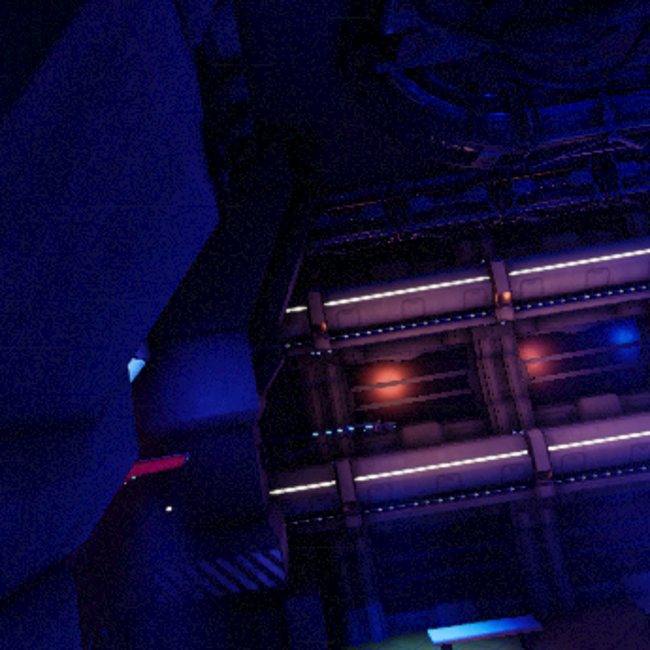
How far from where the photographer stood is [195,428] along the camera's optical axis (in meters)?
13.1

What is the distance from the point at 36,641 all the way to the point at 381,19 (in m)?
8.33

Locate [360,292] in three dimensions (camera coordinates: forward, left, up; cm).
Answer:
(1679, -91, 93)

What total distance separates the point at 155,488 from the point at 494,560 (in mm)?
9443

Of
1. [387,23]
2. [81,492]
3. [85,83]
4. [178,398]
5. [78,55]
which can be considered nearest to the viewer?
[78,55]

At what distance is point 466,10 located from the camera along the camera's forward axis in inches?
363

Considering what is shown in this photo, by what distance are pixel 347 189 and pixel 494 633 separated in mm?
12524

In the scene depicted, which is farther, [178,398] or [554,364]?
[554,364]

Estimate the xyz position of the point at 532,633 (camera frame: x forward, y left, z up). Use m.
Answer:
(14.53, -4.57, -6.91)

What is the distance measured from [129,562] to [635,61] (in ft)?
43.9

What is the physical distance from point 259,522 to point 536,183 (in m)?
10.1

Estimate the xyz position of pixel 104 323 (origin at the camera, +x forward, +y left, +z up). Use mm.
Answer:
(1990, 756, 9)

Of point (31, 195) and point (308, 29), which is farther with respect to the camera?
point (308, 29)

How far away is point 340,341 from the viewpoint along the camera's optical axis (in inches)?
666

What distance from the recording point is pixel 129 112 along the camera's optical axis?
54.1 inches

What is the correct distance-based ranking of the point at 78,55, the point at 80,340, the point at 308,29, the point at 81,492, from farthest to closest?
the point at 308,29 → the point at 81,492 → the point at 80,340 → the point at 78,55

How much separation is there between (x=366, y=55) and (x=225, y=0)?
8.35 feet

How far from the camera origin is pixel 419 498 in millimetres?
16702

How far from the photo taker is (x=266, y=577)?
12.6 meters

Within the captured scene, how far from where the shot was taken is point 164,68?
1.61 meters

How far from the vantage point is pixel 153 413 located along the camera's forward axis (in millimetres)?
12813

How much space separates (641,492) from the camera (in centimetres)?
1772

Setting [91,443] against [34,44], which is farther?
[91,443]
